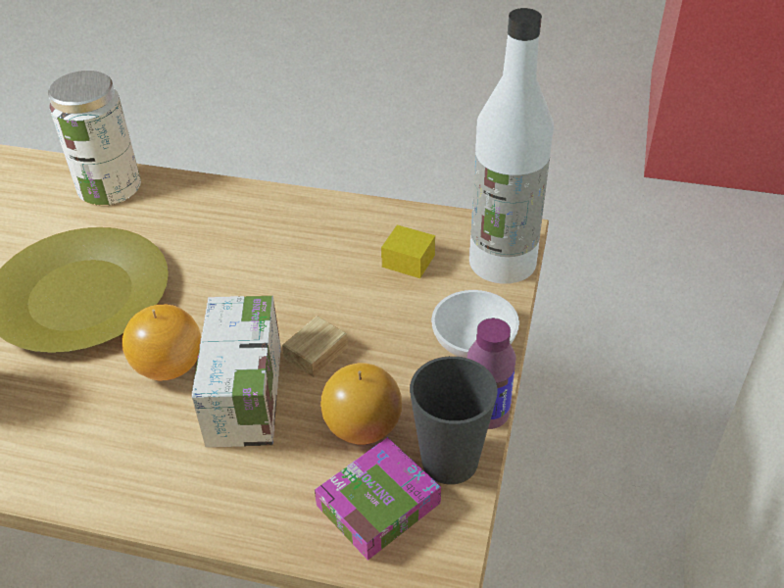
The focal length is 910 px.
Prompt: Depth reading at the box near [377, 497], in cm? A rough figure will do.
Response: Approximately 79 cm.

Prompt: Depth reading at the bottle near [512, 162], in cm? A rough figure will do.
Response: Approximately 90 cm.

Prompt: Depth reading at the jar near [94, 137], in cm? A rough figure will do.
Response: Approximately 105 cm.

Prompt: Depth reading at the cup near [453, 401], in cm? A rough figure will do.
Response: Approximately 83 cm.

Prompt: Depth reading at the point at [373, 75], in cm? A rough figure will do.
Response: Approximately 250 cm.

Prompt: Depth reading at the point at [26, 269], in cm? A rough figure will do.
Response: Approximately 103 cm.

